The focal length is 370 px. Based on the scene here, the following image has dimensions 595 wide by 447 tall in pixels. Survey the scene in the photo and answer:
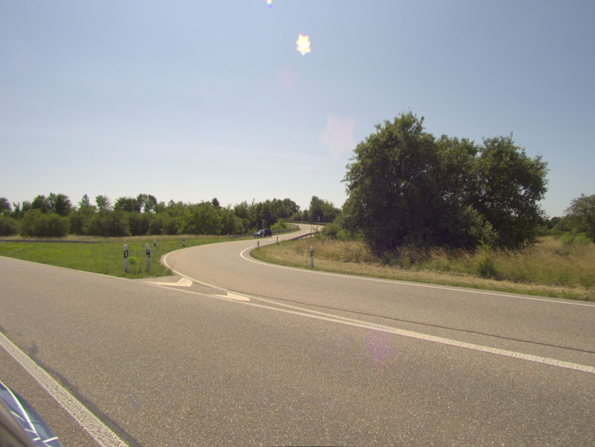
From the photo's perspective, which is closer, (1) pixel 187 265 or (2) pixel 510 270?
(2) pixel 510 270

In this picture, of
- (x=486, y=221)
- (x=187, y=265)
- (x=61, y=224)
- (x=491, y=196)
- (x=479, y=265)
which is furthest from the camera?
(x=61, y=224)

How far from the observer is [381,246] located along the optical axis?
20762 millimetres

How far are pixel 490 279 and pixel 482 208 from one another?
31.5 feet

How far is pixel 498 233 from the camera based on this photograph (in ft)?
65.2

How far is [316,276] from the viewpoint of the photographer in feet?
43.9

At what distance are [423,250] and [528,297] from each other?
1140cm

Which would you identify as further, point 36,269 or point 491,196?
point 491,196

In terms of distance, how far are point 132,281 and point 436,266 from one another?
40.2ft

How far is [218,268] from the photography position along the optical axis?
17036 millimetres

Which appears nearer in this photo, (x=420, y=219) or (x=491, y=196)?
(x=420, y=219)

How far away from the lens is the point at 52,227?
69.3 meters

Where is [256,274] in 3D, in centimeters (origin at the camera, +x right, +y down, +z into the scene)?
(-152, 186, 1402)

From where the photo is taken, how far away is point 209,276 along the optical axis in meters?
12.8

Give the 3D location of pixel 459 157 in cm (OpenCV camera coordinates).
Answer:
(1036, -410, 2330)

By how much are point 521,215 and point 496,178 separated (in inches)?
139

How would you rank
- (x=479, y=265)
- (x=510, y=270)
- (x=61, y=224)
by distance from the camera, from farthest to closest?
1. (x=61, y=224)
2. (x=479, y=265)
3. (x=510, y=270)

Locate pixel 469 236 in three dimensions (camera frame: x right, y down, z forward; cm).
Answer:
(946, 71, 1998)

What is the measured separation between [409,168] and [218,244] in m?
29.7

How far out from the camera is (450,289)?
386 inches

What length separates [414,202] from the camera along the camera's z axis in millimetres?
20547

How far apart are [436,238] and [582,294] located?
38.8 feet

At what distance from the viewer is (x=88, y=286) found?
10.2 metres
